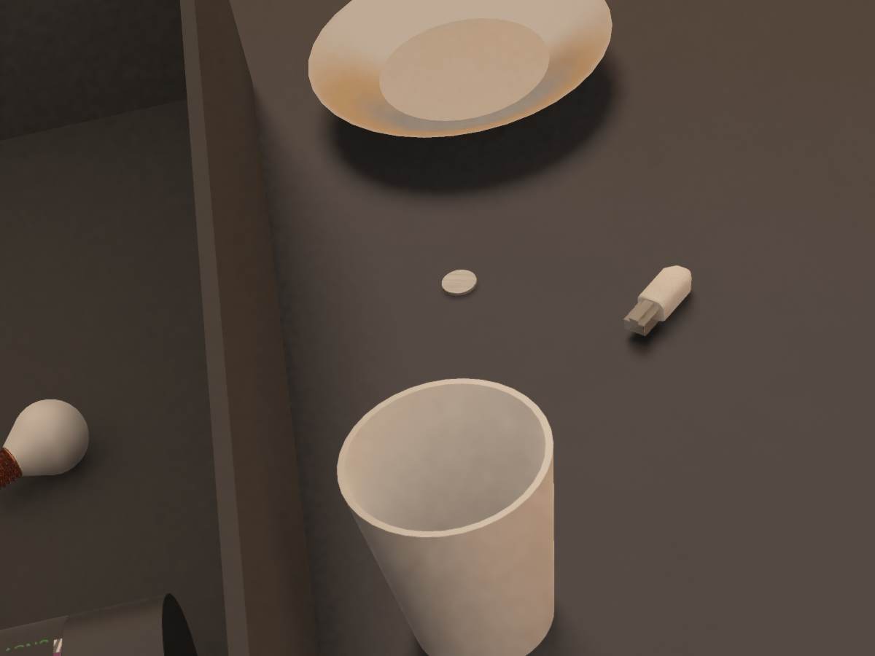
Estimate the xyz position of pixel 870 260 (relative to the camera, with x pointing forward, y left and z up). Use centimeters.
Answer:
(104.5, -21.3, 3.3)

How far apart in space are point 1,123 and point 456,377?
1.196 feet

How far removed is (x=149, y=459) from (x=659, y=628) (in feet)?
0.893

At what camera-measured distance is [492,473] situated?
0.908 m

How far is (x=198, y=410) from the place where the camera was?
41.13 inches

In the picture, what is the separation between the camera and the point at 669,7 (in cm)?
123.5

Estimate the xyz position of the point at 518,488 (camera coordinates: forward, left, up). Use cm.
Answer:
(90.3, -3.5, -6.8)

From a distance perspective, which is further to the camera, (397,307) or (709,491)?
(397,307)

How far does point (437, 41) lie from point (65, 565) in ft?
1.370

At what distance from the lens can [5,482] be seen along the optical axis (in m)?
1.009

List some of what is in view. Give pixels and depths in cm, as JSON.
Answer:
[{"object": "cup", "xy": [452, 483], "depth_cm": 91.4}, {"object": "coin", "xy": [459, 282], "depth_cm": 108.3}]

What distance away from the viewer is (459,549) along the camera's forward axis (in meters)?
0.829

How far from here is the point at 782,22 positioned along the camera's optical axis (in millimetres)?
1205

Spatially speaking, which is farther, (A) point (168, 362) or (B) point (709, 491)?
(A) point (168, 362)

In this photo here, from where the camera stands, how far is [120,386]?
106.8cm

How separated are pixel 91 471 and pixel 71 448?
0.022 meters

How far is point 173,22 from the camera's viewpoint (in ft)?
3.976
